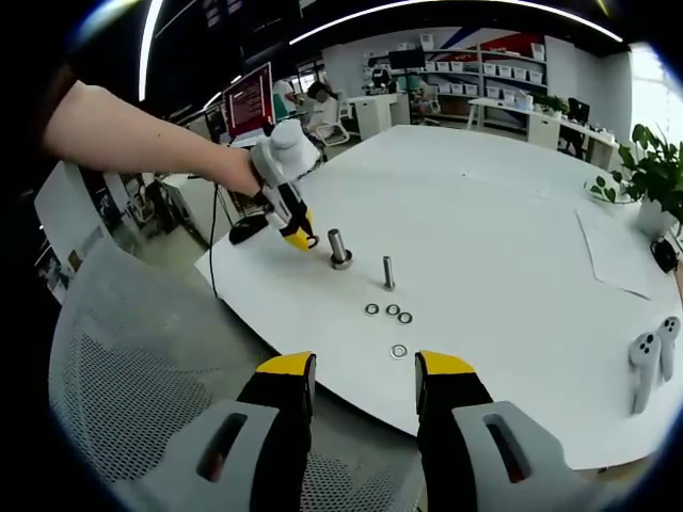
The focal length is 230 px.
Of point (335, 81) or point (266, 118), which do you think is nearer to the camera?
point (266, 118)

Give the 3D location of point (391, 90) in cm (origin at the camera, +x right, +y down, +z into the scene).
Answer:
(69.9, -335.0, 364.8)

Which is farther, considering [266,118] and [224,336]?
[266,118]

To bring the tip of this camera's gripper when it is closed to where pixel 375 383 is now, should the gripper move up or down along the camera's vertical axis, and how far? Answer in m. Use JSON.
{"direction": "down", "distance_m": 0.090}

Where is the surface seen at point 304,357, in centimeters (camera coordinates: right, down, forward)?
(-2.4, 4.8, 9.7)

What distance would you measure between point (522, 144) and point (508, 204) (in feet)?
2.066

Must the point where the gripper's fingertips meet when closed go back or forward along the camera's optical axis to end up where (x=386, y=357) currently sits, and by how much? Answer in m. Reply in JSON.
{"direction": "forward", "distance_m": 0.119}

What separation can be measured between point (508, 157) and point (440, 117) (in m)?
4.515

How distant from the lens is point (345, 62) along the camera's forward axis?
3.882 m

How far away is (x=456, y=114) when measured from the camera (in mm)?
4090

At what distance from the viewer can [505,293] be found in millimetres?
270

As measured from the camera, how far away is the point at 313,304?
326 millimetres

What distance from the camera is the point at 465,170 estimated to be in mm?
565

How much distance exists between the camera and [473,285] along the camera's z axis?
11.62 inches

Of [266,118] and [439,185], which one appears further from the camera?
[266,118]

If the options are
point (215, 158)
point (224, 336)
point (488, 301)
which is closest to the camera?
point (215, 158)

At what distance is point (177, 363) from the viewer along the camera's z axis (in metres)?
0.274

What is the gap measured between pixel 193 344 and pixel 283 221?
282 mm

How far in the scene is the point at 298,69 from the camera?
3.756 metres

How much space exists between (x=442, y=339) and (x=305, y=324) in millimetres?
184

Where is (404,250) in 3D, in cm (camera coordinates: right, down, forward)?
(8.1, -0.8, 37.4)

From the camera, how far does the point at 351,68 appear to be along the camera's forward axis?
4.008m

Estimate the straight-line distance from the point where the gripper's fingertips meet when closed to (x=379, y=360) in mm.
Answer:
139

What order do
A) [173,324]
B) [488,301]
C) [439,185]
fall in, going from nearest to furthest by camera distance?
[488,301] → [173,324] → [439,185]

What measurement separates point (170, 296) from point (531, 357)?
0.714m

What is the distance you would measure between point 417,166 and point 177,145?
1.972 feet

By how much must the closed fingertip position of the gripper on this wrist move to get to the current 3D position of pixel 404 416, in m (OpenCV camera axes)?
(0.040, 0.116, 0.063)
